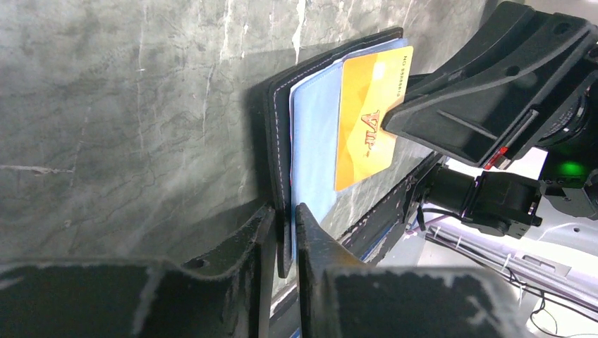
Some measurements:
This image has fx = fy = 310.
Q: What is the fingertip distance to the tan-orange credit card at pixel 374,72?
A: 9.0 cm
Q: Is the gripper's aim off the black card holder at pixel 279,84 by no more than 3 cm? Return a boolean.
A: false
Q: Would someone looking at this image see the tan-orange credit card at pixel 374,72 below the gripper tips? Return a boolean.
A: false
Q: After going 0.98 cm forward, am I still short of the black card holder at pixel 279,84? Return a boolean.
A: true
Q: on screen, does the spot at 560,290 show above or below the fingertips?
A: below
